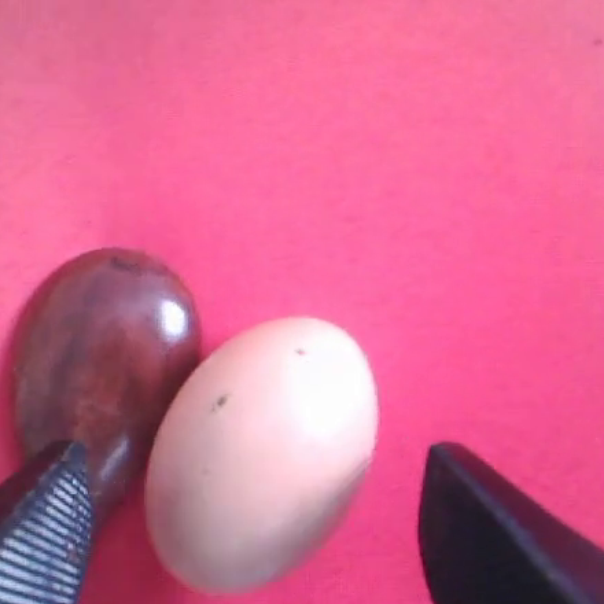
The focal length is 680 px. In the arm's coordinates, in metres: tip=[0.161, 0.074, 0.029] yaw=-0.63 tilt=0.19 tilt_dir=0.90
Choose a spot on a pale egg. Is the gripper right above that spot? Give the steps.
Pale egg: at (262, 445)
Spot straight below the gripper: (261, 492)
Error right in the image ≈ 0.000 m
Error up in the image ≈ 0.009 m
Image right, in the arm's axes = (cos(yaw), sin(yaw)) = (cos(-0.63), sin(-0.63)) = (0.808, -0.589)
Image up, in the arm's axes = (-sin(yaw), cos(yaw)) = (0.589, 0.808)
Move = error right × image right + error up × image up = 0.000 × (0.808, -0.589) + 0.009 × (0.589, 0.808) = (0.005, 0.007) m
New position = tip + move = (0.161, 0.074) + (0.005, 0.007) = (0.166, 0.081) m
Length of the move = √(0.005² + 0.007²) = 0.009 m
Lined up (within 0.02 m)? 0.009 < 0.02, so yes
